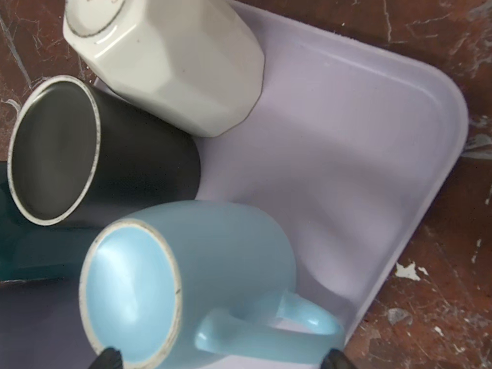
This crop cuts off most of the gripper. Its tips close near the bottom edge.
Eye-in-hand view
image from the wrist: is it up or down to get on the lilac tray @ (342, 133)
Up

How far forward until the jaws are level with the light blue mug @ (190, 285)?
3.3 centimeters

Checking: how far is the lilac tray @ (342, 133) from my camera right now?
20.1 centimeters

